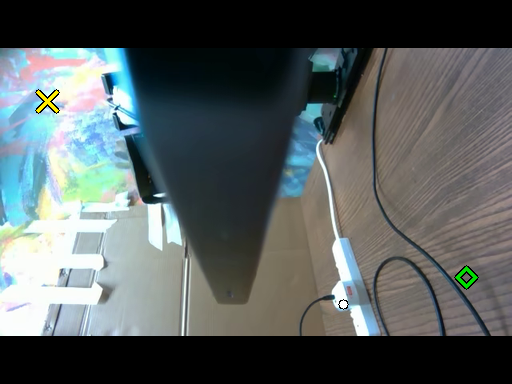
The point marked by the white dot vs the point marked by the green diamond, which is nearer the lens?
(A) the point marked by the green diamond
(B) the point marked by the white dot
(A)
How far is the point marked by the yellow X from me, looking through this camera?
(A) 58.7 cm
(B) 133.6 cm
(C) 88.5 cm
(B)
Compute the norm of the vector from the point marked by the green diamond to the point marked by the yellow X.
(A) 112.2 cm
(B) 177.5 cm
(B)
